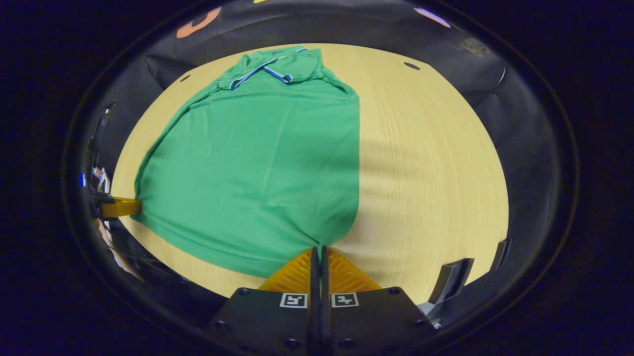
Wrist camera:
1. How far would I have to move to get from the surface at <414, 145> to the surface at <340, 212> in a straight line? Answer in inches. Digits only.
5.6
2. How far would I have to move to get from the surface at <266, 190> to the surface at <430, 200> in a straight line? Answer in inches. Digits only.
7.3
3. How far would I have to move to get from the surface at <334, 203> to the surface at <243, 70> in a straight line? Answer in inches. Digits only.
14.1
